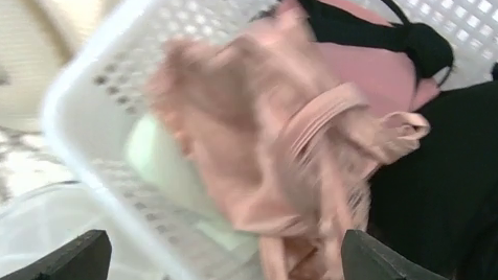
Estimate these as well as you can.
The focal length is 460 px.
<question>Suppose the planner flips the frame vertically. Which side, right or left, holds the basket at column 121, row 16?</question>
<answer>Left.</answer>
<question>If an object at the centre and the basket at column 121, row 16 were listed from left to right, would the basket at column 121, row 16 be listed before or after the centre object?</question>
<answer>Before.</answer>
